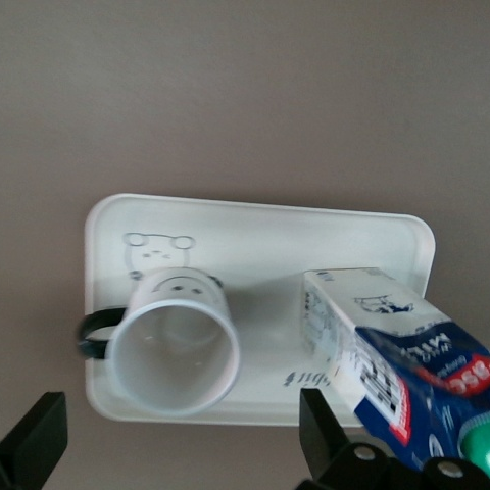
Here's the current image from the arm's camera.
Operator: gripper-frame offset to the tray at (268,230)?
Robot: Right by 6.1 cm, up by 6.3 cm, forward by 19.1 cm.
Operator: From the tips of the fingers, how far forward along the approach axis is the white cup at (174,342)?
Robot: 20.4 cm.
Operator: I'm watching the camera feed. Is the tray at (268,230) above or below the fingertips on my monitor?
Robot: Above.
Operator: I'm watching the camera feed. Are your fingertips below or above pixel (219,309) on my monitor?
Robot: Below.
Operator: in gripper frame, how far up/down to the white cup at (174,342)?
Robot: Down by 4.3 cm.
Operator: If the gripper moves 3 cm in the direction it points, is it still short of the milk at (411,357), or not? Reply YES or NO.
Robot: YES.
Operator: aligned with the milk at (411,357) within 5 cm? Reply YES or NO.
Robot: NO.
